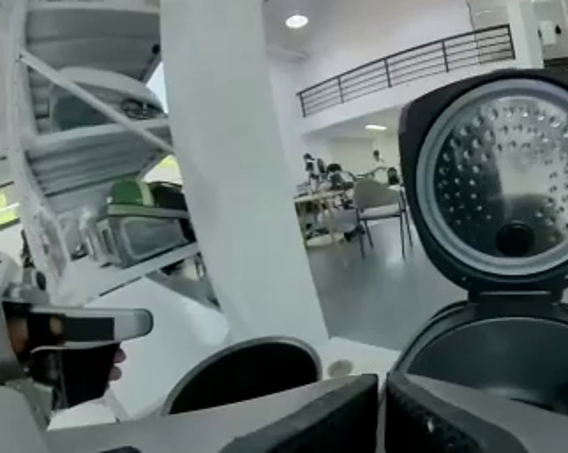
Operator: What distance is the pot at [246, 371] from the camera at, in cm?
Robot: 45.3 cm
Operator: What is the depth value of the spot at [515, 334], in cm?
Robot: 21.3 cm
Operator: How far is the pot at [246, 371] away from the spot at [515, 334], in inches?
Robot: 17.1 in
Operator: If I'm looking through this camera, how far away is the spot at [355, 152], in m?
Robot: 6.484 m
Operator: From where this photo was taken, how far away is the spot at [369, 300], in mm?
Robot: 1862 mm
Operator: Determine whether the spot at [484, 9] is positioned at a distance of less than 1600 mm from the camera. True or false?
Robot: False
